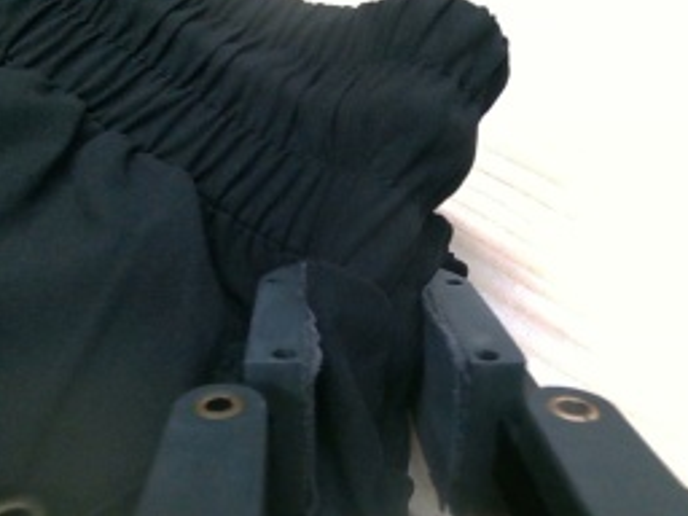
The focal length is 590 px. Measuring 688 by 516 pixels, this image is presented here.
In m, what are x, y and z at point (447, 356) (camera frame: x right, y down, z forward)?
(0.014, 0.013, 0.080)

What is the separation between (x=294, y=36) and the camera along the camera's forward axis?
14.0cm

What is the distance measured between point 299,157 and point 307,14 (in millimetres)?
40

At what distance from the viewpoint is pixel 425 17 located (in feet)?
0.389

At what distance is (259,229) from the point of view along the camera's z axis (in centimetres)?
11.5

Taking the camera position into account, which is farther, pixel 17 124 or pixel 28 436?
pixel 17 124

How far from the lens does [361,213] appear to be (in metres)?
0.108

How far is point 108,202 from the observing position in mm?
118

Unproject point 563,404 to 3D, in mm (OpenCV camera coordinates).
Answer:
(26, 17, 70)

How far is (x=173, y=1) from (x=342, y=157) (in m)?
0.066

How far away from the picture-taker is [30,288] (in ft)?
0.329

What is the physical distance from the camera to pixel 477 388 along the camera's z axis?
7.5 centimetres

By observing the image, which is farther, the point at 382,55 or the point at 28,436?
the point at 382,55

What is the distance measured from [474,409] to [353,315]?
26 mm

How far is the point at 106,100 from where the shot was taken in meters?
0.140

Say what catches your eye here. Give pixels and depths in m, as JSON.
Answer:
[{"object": "waistband", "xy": [278, 108], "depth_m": 0.128}]

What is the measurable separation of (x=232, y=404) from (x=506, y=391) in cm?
3.4
